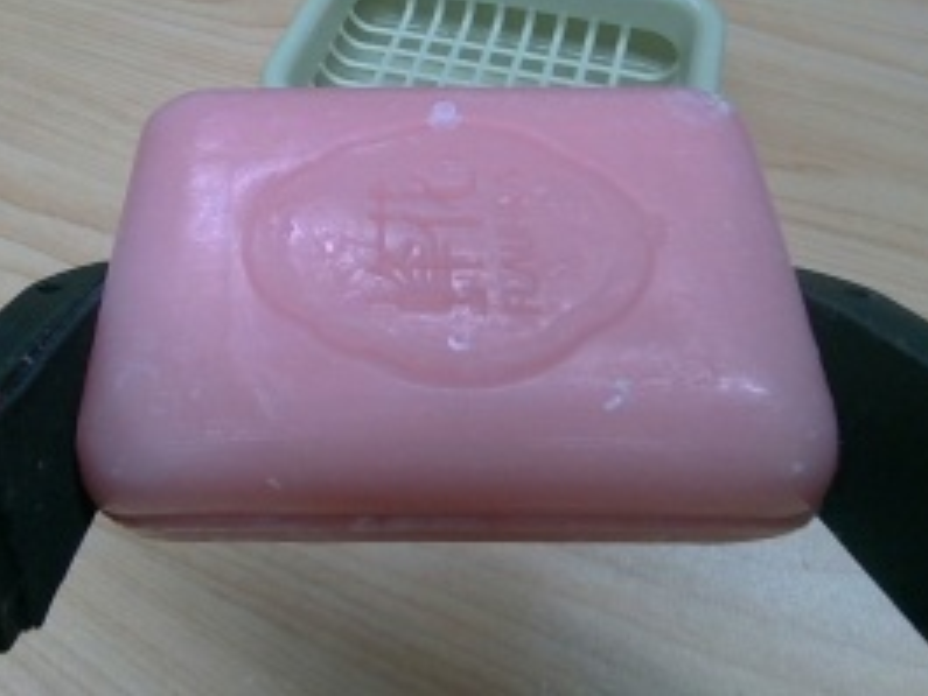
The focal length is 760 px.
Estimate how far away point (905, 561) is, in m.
0.07
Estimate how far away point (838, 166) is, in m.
0.23
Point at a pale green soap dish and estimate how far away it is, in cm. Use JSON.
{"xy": [509, 22], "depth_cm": 24.6}
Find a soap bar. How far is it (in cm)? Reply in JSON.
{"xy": [460, 316], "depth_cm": 7.7}
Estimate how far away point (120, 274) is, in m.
0.08
